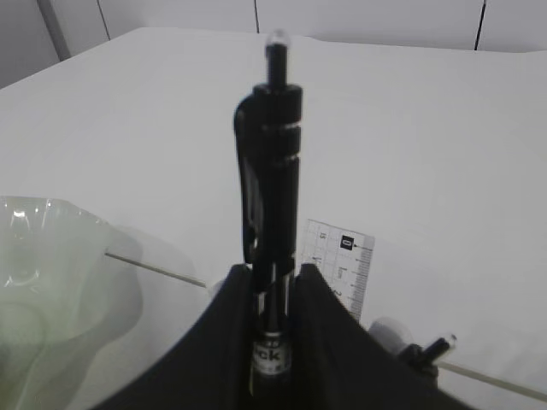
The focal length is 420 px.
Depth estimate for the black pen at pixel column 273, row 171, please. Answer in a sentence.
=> In this image, the depth of the black pen at pixel column 273, row 171 is roughly 92 mm.
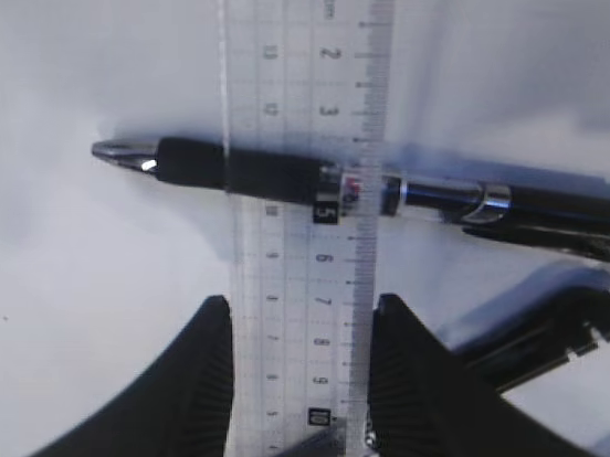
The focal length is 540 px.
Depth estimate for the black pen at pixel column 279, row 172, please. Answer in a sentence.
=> In this image, the depth of the black pen at pixel column 279, row 172 is roughly 125 mm.
